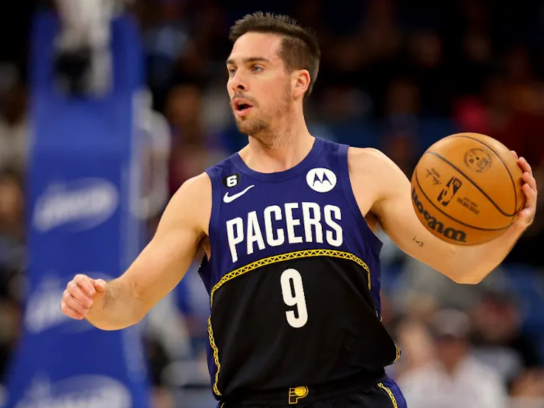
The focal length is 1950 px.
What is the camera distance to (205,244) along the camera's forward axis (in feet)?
27.4

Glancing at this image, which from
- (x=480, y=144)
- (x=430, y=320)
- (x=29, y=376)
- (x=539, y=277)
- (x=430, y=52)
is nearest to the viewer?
(x=480, y=144)

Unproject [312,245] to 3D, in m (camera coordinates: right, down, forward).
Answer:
(0.16, 0.17, 7.80)

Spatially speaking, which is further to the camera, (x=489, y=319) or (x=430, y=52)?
(x=430, y=52)

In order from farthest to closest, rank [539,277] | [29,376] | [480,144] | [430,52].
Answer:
[430,52]
[539,277]
[29,376]
[480,144]

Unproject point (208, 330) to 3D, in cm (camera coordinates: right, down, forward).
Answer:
(-26, 52, 809)

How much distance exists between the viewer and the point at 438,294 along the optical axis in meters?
18.1

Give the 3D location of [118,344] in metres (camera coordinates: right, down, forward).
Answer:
(-1.09, 1.00, 13.88)

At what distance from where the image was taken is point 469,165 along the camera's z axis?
24.7 ft

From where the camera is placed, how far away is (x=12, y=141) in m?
21.2

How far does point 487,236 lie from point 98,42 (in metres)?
7.41

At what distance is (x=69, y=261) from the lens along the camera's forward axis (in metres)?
14.1

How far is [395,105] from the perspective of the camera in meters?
23.1

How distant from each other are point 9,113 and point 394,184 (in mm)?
13975

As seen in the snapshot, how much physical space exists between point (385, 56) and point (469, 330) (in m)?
7.23

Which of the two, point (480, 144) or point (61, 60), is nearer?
point (480, 144)

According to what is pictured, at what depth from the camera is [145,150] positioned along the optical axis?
15584 mm

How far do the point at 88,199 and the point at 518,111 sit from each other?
9.26 meters

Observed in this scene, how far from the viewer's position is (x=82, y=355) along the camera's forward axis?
13881mm

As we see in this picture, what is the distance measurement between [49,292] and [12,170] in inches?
238

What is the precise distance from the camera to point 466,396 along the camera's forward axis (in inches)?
609

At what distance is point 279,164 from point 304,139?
210mm

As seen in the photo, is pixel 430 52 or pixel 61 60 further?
pixel 430 52
